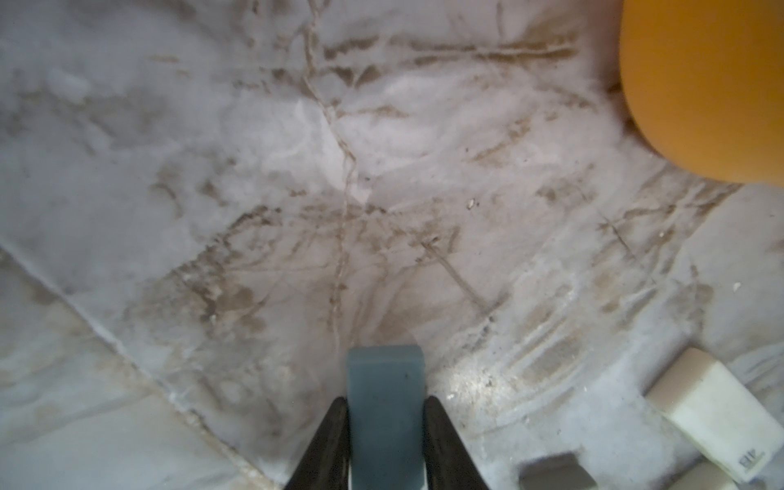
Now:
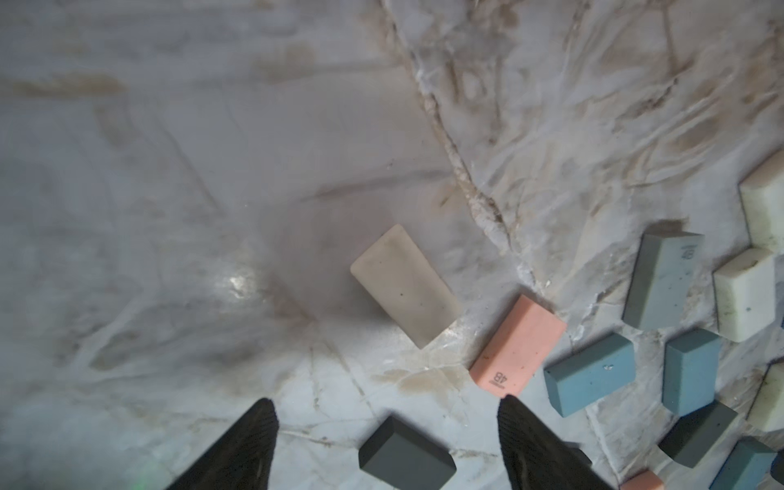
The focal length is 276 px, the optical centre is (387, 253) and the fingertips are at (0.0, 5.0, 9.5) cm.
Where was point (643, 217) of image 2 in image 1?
[512, 461]
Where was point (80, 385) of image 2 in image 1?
out of view
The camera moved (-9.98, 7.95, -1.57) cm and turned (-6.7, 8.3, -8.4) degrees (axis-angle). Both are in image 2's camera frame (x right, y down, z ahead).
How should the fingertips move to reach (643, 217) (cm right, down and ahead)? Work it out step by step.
Match in image 1: (512, 461)
Lens distortion: small
With the camera's turn undone = (512, 461) rotated by (6.7, -8.3, 8.4) degrees = (434, 418)
Disparity in x = 434 − 643 = -209 px
Pixels from centre = 434 − 387 = 47 px
Depth = (focal length × move right − pixels from centre × move ahead) ÷ disparity = (276 × (-9.98) − 47 × (-1.57)) ÷ (-209) = (-2754.48 − (-73.79)) ÷ (-209) = -2680.69 ÷ (-209) = 12.8 cm
Right of the camera = (x − centre x) × depth ÷ focal length = (643 − 387) × 12.8 ÷ 276 = 11.9 cm
Down from the camera = (y − centre y) × depth ÷ focal length = (217 − 253) × 12.8 ÷ 276 = -1.7 cm
From the fingertips = (right, down, depth) − fingertips = (11.9, -1.7, 12.8) − (0.0, 5.0, 9.5) = (11.9, -6.7, 3.3) cm
Would the fingertips close on that exact spot? no
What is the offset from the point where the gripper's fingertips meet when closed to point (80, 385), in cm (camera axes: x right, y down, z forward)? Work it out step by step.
Match in image 1: out of view, so can't triangulate
Depth by eye ≈ 10.4 cm
Right of the camera ≈ -11.6 cm
Down from the camera ≈ 4.6 cm
From the fingertips = (right, down, depth) − fingertips = (-11.6, 4.6, 10.4) − (0.0, 5.0, 9.5) = (-11.6, -0.4, 0.9) cm
Would the fingertips close on that exact spot? no
